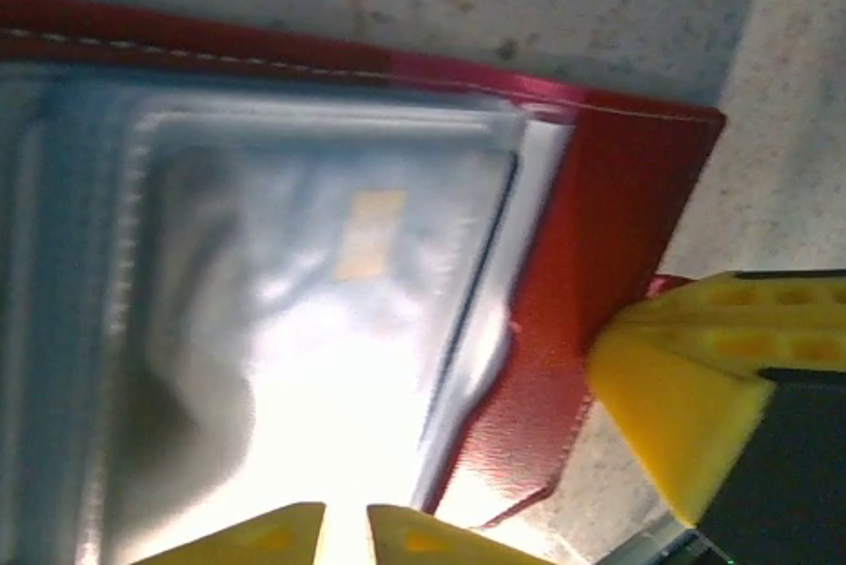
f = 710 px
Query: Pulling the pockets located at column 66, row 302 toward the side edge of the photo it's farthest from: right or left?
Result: right
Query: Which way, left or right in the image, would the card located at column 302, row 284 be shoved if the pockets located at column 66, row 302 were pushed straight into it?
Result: right
